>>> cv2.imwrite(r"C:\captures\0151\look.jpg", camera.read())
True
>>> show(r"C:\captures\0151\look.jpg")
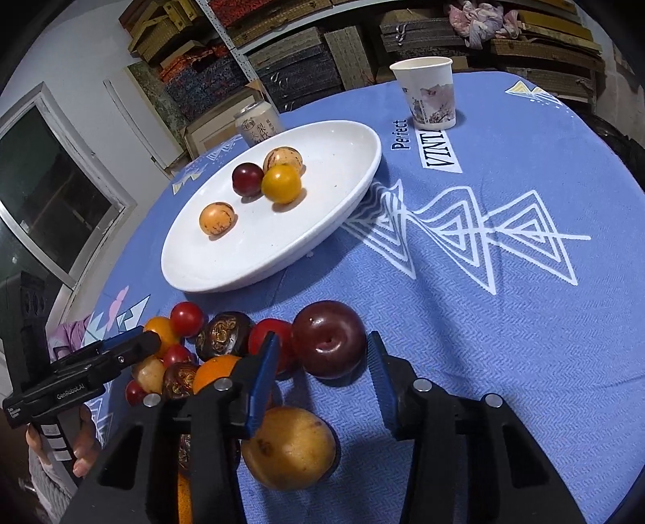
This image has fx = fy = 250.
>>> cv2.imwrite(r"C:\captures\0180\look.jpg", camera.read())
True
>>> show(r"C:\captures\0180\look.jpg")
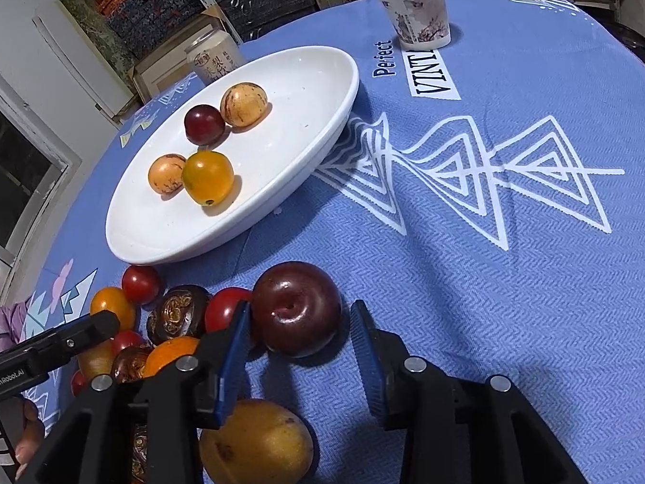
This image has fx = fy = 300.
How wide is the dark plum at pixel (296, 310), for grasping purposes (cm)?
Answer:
around 3.7 cm
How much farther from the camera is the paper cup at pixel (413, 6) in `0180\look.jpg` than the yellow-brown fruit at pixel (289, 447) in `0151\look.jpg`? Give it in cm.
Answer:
9.9 cm
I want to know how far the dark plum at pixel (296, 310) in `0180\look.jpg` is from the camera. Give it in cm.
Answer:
around 11.2 cm
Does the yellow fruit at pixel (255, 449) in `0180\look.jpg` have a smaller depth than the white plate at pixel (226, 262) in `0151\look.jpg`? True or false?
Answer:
true
